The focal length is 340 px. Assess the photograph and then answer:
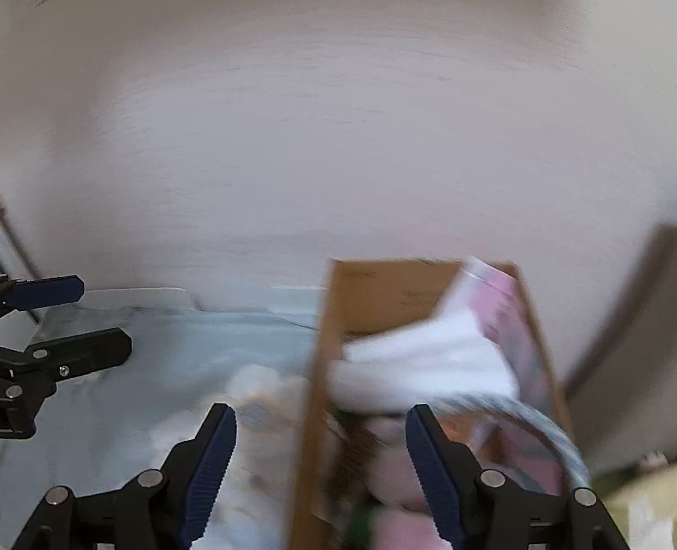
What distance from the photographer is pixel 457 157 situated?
270 mm

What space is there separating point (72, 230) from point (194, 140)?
0.771ft

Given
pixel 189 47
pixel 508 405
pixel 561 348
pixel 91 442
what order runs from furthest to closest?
pixel 561 348, pixel 91 442, pixel 189 47, pixel 508 405

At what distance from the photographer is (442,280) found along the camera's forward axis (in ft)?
1.015

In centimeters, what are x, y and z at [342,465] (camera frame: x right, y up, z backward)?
(0.4, -12.0, -19.3)

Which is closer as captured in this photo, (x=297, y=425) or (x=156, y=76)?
(x=156, y=76)

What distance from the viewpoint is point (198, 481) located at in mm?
70

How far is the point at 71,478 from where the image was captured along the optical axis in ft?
0.807

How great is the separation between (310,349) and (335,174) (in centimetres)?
19.4

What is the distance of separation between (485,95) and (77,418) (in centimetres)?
55.6

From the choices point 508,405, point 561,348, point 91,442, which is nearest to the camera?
point 508,405

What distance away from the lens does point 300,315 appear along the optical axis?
1.342ft

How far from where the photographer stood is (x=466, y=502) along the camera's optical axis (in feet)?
0.209

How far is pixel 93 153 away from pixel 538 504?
42.8 centimetres

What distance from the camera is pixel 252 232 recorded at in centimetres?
34.2

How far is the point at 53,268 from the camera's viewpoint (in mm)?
392

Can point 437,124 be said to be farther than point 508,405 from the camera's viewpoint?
Yes

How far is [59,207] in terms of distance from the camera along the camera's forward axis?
12.72 inches

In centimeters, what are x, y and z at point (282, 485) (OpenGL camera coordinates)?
(-4.9, -18.6, -25.8)

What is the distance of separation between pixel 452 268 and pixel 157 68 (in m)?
0.324

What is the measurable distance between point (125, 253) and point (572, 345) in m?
0.615

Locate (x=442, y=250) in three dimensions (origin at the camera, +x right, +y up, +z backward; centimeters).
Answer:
(10.5, 2.6, -33.5)

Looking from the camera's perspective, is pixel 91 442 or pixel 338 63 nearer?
pixel 338 63
